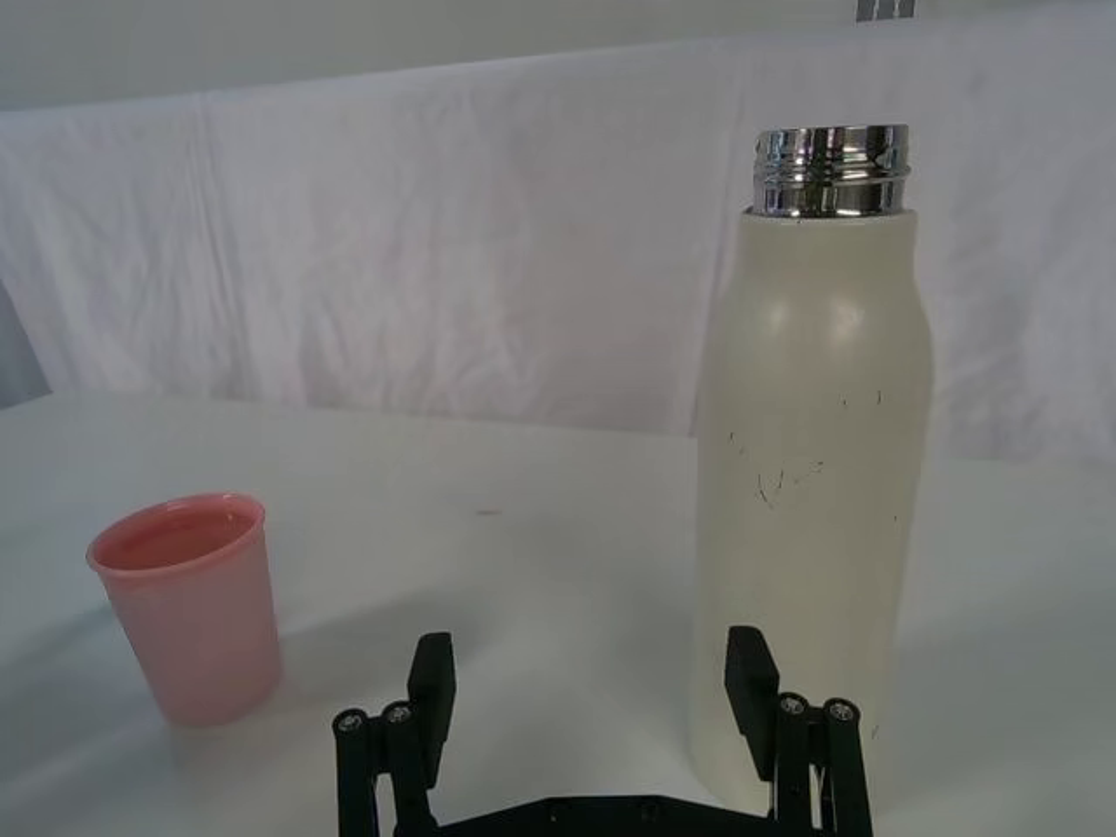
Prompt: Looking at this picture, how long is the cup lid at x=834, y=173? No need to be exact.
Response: roughly 4 cm

